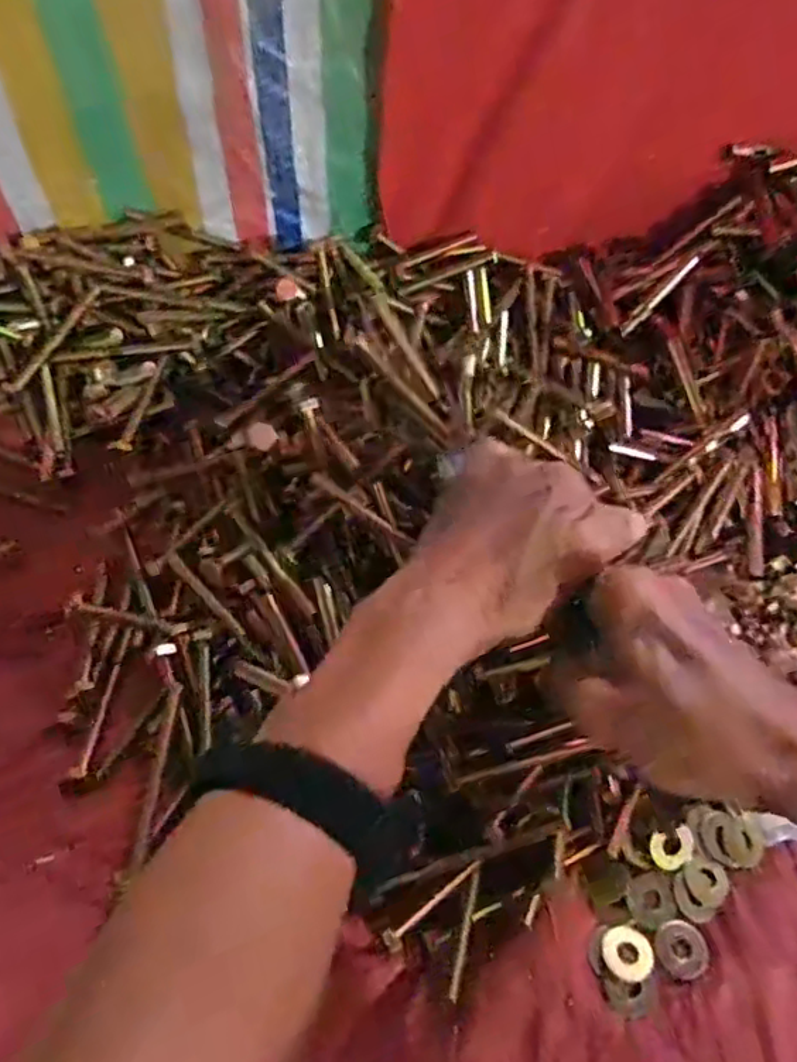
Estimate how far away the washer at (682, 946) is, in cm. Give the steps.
Edge pixels: (682, 920), (682, 981)
True size ≈ 3.0 cm
Size in pixels = 981 − 920 = 61 px
Focal length ≈ 790 px
Depth = focal length × true size ÷ size in pixels = 790 × 3.0 ÷ 61 = 38.9 cm
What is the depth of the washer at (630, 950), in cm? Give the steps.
Edge pixels: (627, 925), (627, 984)
True size ≈ 2.9 cm
Size in pixels = 984 − 925 = 59 px
Depth = focal length × true size ÷ size in pixels = 790 × 2.9 ÷ 59 = 38.8 cm
